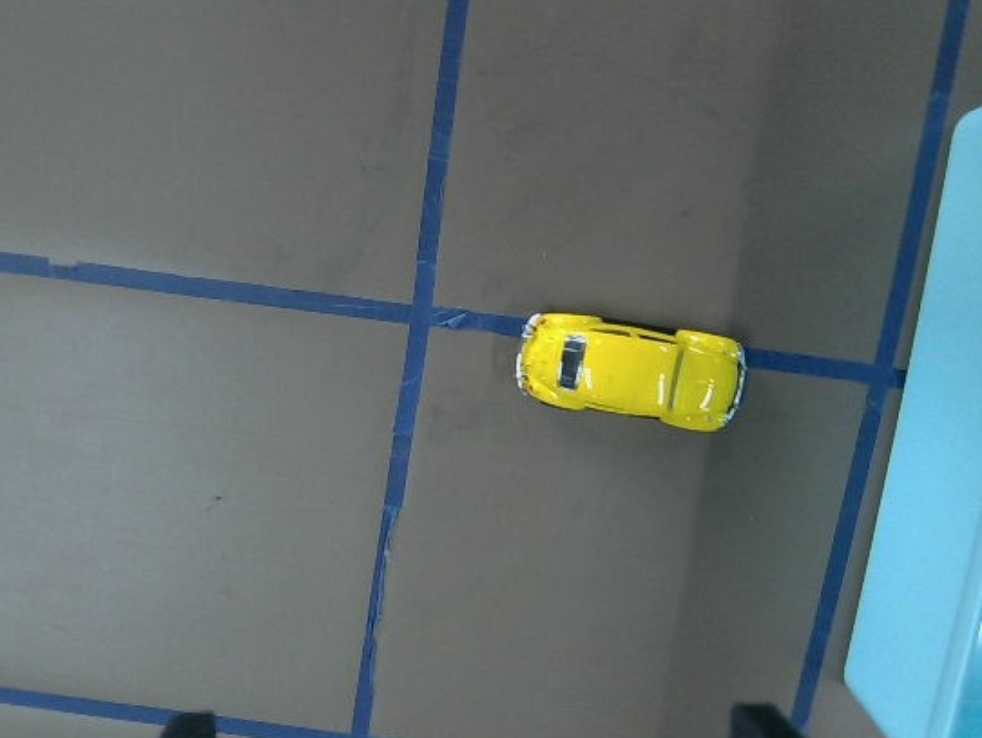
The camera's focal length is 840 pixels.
<question>How big is the gap between the gripper tips and the car?</question>
<answer>About 0.272m.</answer>
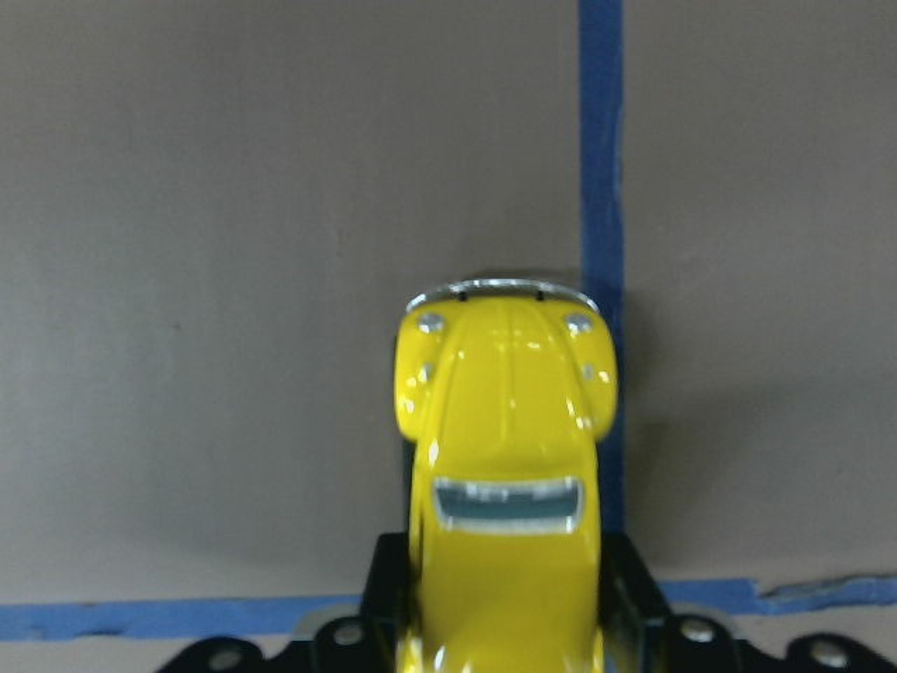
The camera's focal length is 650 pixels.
<question>How big is the gap between the gripper tips and the car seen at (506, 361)?</question>
<answer>About 0.061m.</answer>
